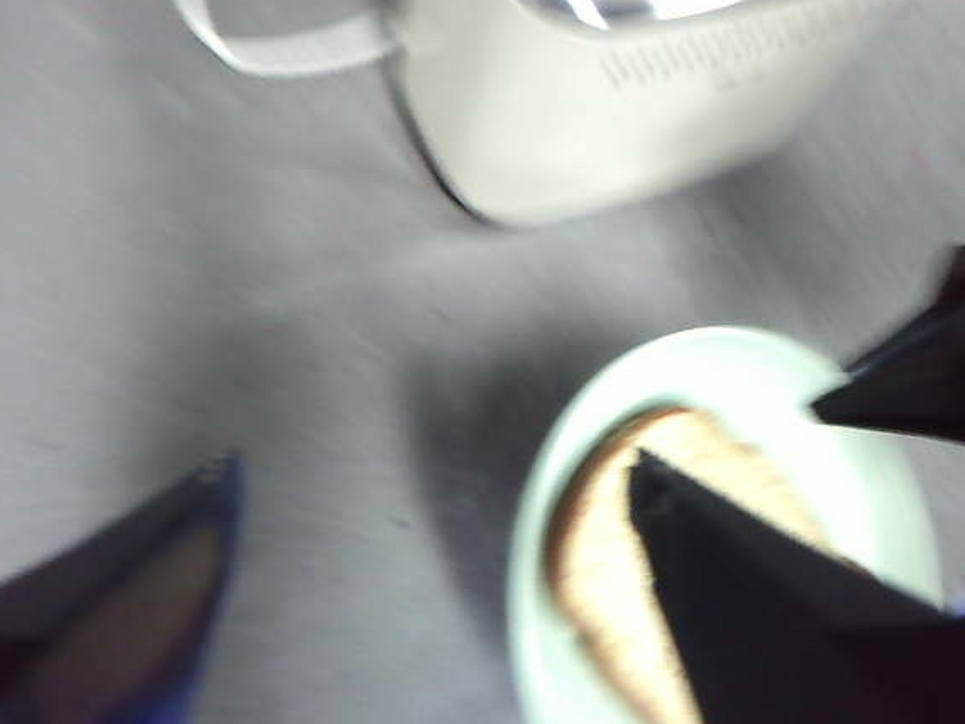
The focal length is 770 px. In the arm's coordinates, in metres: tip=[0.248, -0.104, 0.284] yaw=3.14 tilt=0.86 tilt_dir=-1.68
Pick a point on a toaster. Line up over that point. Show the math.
Toaster: at (598, 60)
Spot straight below the gripper: (372, 644)
Error right in the picture ~ 0.084 m
Error up in the picture ~ 0.217 m
Picture right, in the arm's axes = (cos(yaw), sin(yaw)) = (cos(3.14), sin(3.14)) = (-1.000, 0.002)
Picture up, in the arm's axes = (-sin(yaw), cos(yaw)) = (-0.002, -1.000)
Move = error right * picture right + error up * picture up = 0.084 * (-1.000, 0.002) + 0.217 * (-0.002, -1.000) = (-0.084, -0.217) m
Target = tip + move = (0.248, -0.104) + (-0.084, -0.217) = (0.164, -0.321) m
Distance to move = sqrt((-0.084)**2 + (-0.217)**2) = 0.233 m
Lined up before moving (within 0.02 m)? 0.233 >= 0.02, so no
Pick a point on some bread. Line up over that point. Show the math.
Bread: at (598, 564)
Spot straight below the gripper: (372, 644)
Error right in the picture ~ 0.066 m
Error up in the picture ~ 0.008 m
Picture right, in the arm's axes = (cos(yaw), sin(yaw)) = (cos(3.14), sin(3.14)) = (-1.000, 0.002)
Picture up, in the arm's axes = (-sin(yaw), cos(yaw)) = (-0.002, -1.000)
Move = error right * picture right + error up * picture up = 0.066 * (-1.000, 0.002) + 0.008 * (-0.002, -1.000) = (-0.066, -0.008) m
Target = tip + move = (0.248, -0.104) + (-0.066, -0.008) = (0.182, -0.112) m
Distance to move = sqrt((-0.066)**2 + (-0.008)**2) = 0.066 m
Lined up before moving (within 0.02 m)? 0.066 >= 0.02, so no
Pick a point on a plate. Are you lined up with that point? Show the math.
Plate: at (752, 378)
Spot straight below the gripper: (372, 644)
Error right in the picture ~ 0.142 m
Error up in the picture ~ 0.084 m
Picture right, in the arm's axes = (cos(yaw), sin(yaw)) = (cos(3.14), sin(3.14)) = (-1.000, 0.002)
Picture up, in the arm's axes = (-sin(yaw), cos(yaw)) = (-0.002, -1.000)
Move = error right * picture right + error up * picture up = 0.142 * (-1.000, 0.002) + 0.084 * (-0.002, -1.000) = (-0.142, -0.084) m
Target = tip + move = (0.248, -0.104) + (-0.142, -0.084) = (0.106, -0.188) m
Distance to move = sqrt((-0.142)**2 + (-0.084)**2) = 0.165 m
Lined up (within 0.02 m)? 0.165 >= 0.02, so no
